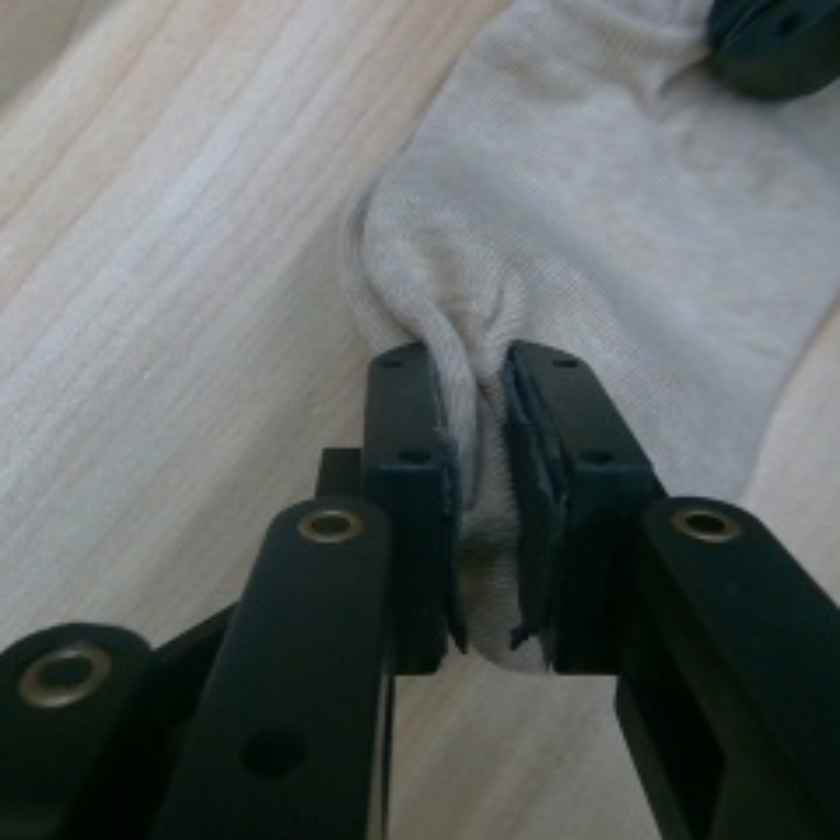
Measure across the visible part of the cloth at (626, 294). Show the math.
Actual span ≈ 8.3 cm
Opposite edges: (383, 171), (786, 375)
Span in pixels = √((786 − 383)² + (375 − 171)²) = 452 px
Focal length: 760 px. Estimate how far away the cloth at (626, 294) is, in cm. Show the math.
Distance from the camera = focal length × actual span ÷ span in pixels = 760 × 8.3 ÷ 452 = 14.0 cm
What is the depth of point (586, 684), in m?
0.129
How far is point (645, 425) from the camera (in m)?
0.122
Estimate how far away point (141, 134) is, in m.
0.144
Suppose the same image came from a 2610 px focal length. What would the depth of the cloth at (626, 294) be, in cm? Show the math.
Distance from the camera = focal length × actual span ÷ span in pixels = 2610 × 8.3 ÷ 452 = 47.9 cm
